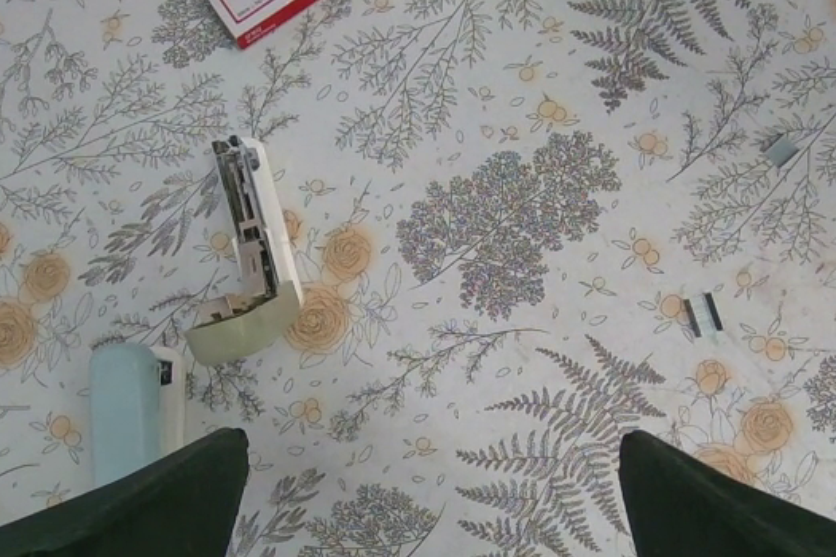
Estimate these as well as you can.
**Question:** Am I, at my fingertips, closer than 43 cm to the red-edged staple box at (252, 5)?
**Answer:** yes

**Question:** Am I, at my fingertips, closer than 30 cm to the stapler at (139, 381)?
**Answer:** yes

